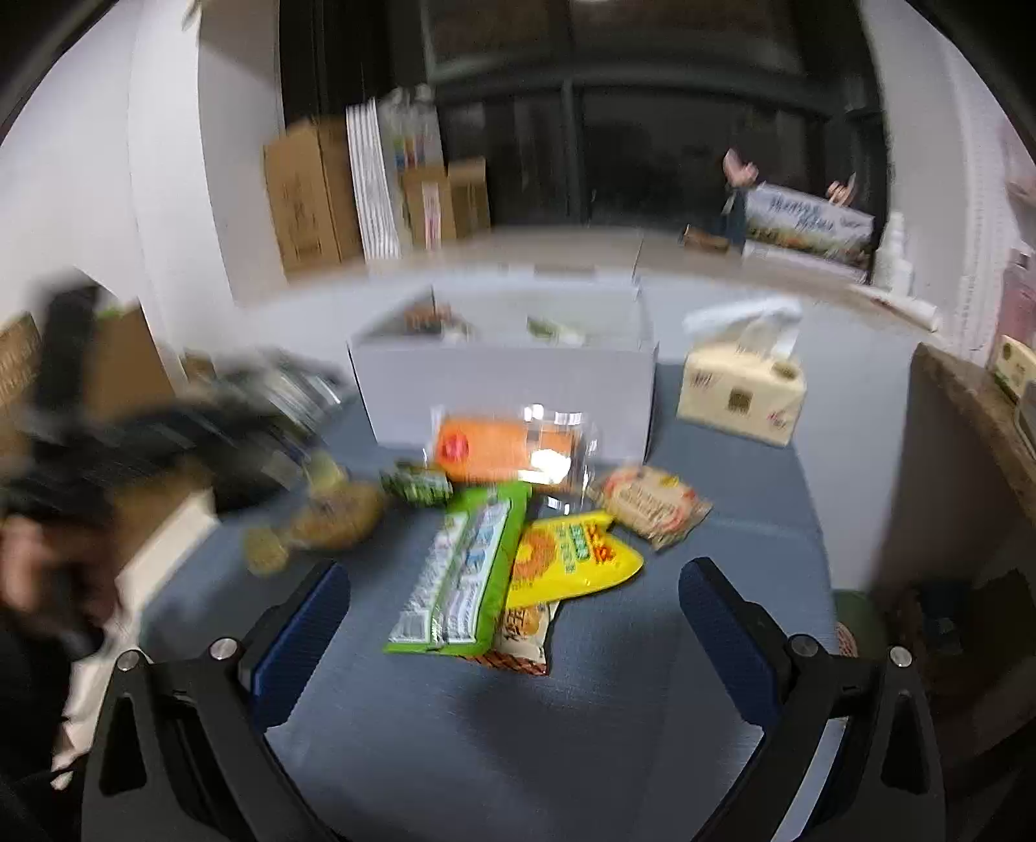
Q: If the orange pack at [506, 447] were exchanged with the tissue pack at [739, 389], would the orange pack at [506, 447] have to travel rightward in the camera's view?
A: yes
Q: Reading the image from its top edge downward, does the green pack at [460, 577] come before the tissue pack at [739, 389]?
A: no
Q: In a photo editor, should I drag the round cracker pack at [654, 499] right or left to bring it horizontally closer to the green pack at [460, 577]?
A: left
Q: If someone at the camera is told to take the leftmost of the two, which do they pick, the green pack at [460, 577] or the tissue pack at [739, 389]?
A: the green pack
